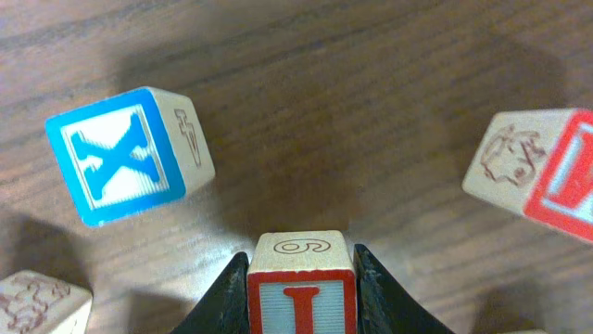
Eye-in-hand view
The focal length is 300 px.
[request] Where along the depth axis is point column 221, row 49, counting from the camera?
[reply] about 10.5 cm
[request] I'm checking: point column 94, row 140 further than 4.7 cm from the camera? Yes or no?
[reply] yes
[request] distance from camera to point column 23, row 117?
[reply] about 10.8 cm
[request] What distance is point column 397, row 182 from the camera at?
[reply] about 10.9 cm
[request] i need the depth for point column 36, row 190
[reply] about 11.2 cm
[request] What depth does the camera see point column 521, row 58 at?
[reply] about 10.3 cm
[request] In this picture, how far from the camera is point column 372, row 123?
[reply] about 10.7 cm
